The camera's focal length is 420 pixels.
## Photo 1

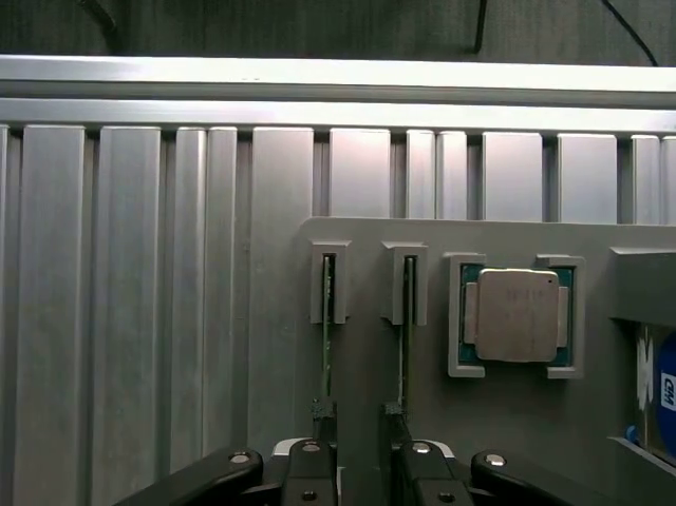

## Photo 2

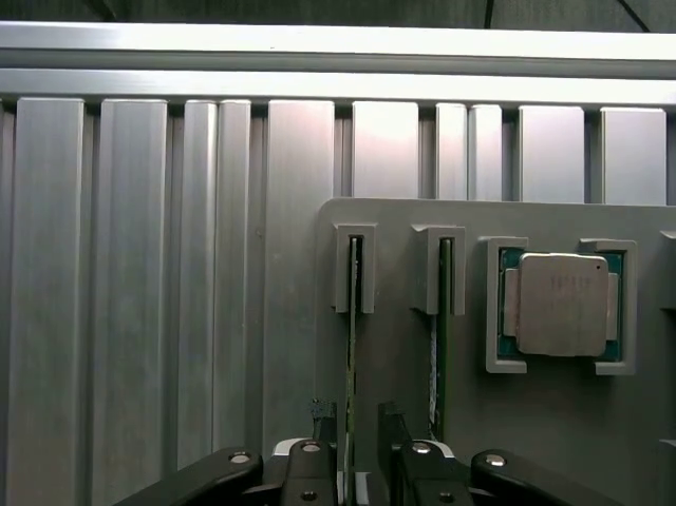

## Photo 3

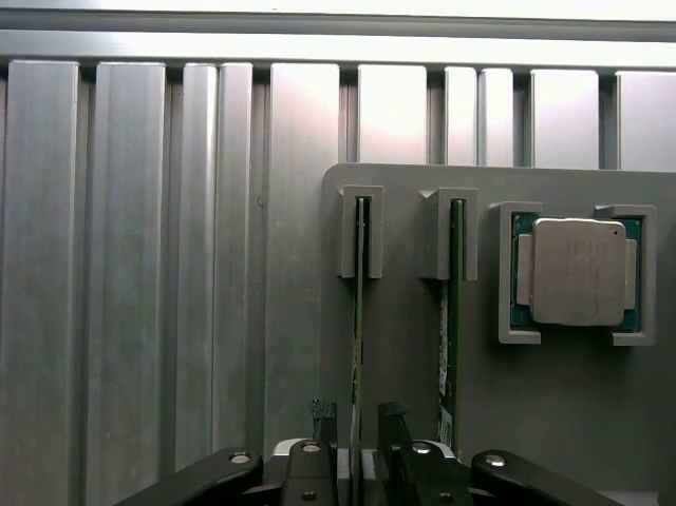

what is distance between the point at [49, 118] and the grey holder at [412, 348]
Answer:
~192 mm
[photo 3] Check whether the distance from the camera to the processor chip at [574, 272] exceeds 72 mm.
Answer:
yes
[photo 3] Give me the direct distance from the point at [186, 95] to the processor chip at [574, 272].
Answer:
~184 mm
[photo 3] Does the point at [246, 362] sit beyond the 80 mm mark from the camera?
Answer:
yes
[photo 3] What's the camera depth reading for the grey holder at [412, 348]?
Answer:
~179 mm
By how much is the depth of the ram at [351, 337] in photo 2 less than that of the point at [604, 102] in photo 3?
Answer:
31 mm
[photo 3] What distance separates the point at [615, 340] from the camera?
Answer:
~168 mm
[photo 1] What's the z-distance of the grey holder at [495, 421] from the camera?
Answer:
~205 mm
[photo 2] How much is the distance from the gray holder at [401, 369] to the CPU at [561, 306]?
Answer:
~73 mm
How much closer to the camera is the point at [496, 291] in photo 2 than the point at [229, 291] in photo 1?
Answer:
38 mm
